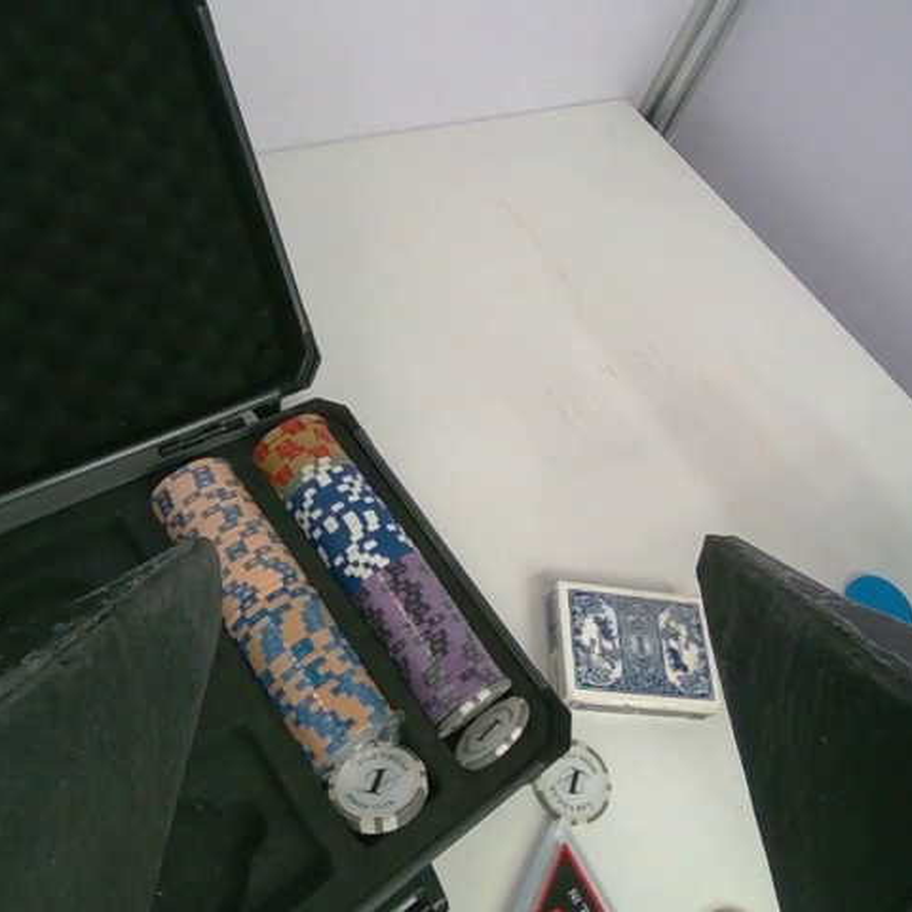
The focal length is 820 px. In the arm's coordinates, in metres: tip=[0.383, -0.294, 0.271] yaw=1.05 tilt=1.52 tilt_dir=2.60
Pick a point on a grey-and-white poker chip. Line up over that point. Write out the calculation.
Grey-and-white poker chip: at (379, 787)
Going straight down, the gripper lands at: (300, 817)
Offset right in the picture ≈ 0.030 m
Offset up in the picture ≈ 0.014 m
Picture right, in the arm's axes = (cos(yaw), sin(yaw)) = (cos(1.05), sin(1.05)) = (0.498, 0.867)
Picture up, in the arm's axes = (-sin(yaw), cos(yaw)) = (-0.867, 0.498)
Move = offset right × picture right + offset up × picture up = 0.030 × (0.498, 0.867) + 0.014 × (-0.867, 0.498) = (0.003, 0.033) m
Goal = tip + move = (0.383, -0.294) + (0.003, 0.033) = (0.386, -0.261) m
Distance to move = √(0.003² + 0.033²) = 0.033 m
Lined up to begin with (within 0.02 m)? 0.033 ≥ 0.02, so no
